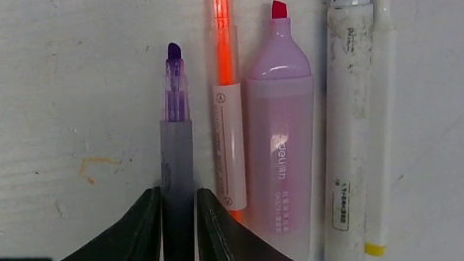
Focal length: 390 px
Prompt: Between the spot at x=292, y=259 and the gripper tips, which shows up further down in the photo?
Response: the spot at x=292, y=259

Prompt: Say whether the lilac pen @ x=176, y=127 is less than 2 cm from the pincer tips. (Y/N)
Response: N

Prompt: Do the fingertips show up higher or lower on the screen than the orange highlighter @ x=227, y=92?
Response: lower

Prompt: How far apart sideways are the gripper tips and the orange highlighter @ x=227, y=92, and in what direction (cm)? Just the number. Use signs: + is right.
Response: 1.8

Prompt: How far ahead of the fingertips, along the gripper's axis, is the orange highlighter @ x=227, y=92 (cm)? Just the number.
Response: 1.8

